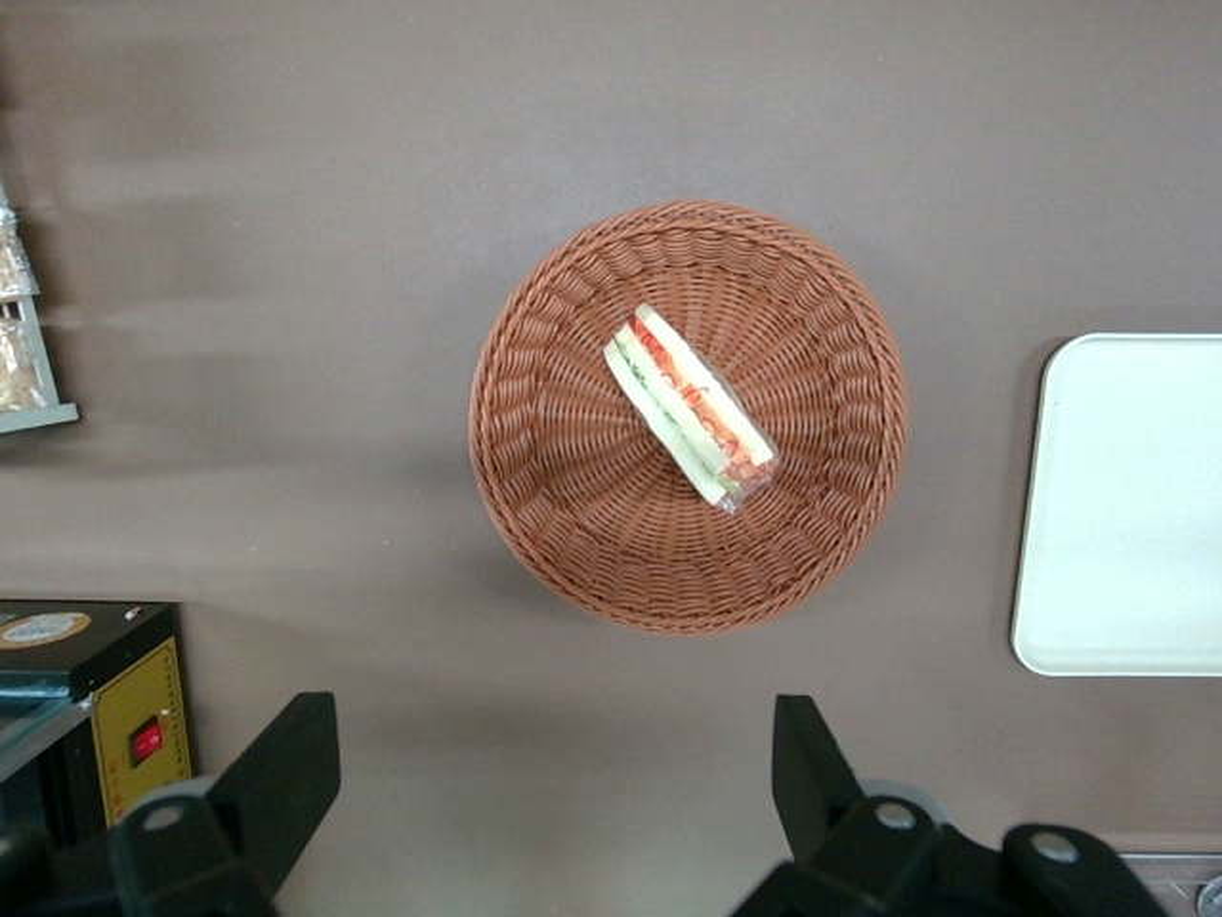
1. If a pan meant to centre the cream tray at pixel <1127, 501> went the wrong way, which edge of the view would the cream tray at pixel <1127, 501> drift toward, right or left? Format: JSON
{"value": "right"}
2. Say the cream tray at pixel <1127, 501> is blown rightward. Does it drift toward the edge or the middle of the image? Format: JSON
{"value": "the edge"}
